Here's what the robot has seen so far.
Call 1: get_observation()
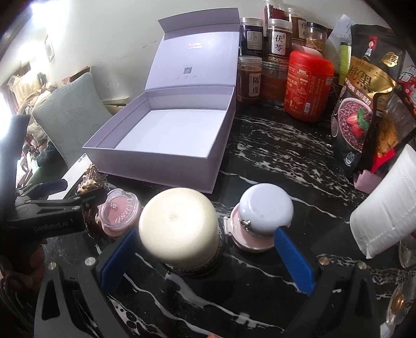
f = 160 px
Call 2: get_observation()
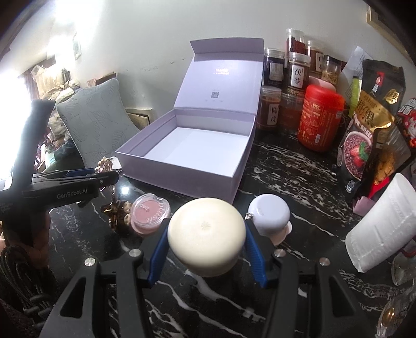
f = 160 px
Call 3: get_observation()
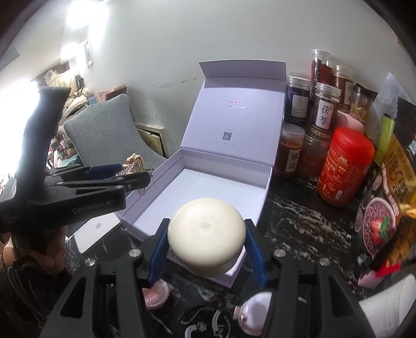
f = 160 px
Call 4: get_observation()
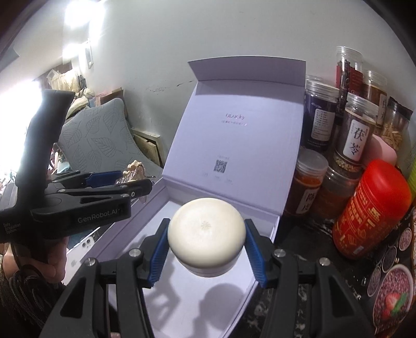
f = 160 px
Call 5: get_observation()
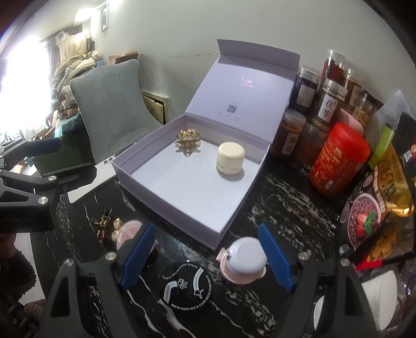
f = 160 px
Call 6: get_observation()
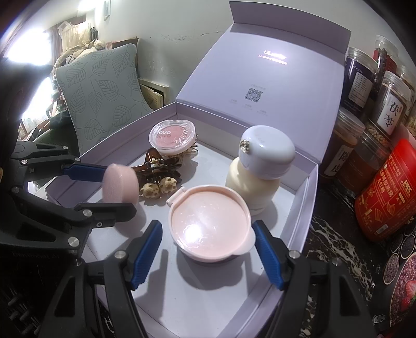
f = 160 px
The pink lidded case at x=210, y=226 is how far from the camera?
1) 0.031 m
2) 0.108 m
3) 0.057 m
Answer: 2)
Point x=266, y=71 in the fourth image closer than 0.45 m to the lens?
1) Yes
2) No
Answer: 1)
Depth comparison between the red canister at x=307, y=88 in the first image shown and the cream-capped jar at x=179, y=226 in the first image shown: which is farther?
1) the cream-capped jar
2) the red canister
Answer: 2)
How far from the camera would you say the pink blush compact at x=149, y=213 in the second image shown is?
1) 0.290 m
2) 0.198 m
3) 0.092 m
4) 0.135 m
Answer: 2)
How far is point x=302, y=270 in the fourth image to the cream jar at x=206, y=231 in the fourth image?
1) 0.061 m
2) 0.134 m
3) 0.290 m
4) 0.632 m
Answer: 1)
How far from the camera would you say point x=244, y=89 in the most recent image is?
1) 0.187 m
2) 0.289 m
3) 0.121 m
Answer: 1)
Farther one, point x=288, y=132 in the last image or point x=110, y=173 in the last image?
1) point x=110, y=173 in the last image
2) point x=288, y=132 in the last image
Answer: 2)
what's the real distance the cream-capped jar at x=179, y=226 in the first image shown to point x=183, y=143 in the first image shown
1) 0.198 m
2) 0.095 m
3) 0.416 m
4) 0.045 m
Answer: 1)
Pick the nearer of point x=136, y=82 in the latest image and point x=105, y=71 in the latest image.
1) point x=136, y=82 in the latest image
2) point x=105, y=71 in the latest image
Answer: 2)
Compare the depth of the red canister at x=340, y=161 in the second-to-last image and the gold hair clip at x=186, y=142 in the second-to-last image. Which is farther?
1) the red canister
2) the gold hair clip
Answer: 2)
